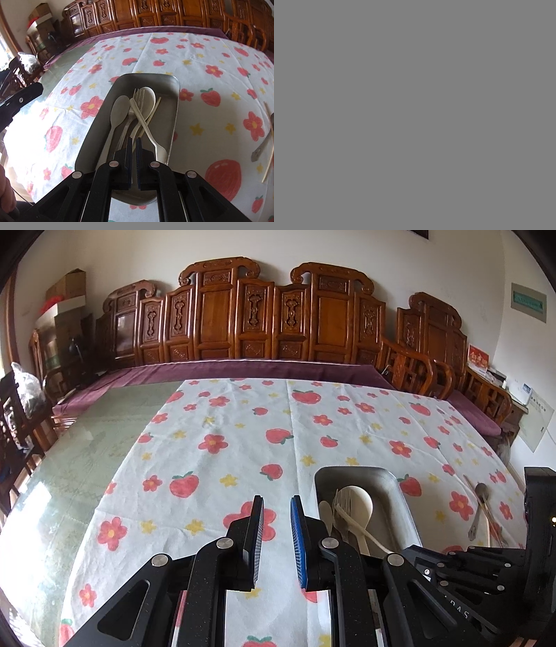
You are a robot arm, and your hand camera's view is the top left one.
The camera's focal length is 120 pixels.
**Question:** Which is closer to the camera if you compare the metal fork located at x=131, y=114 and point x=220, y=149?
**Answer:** point x=220, y=149

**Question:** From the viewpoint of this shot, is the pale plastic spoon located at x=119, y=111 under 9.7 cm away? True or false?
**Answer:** false

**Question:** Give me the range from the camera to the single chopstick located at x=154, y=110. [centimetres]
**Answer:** 21.9 cm

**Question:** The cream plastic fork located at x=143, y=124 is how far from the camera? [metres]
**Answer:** 0.197 m

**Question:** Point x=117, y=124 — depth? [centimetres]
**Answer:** 22.3 cm

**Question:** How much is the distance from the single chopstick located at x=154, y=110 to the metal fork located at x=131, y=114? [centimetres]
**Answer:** 4.4 cm

